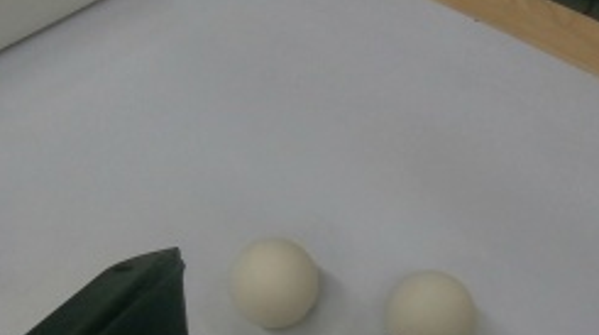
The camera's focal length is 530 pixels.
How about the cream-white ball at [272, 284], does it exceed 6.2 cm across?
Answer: no
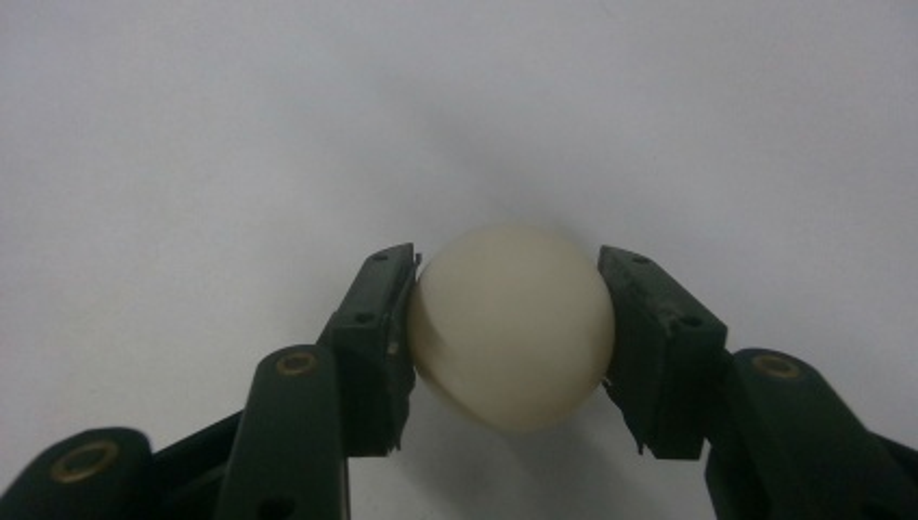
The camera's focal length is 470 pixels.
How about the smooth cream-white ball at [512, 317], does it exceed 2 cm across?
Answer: yes
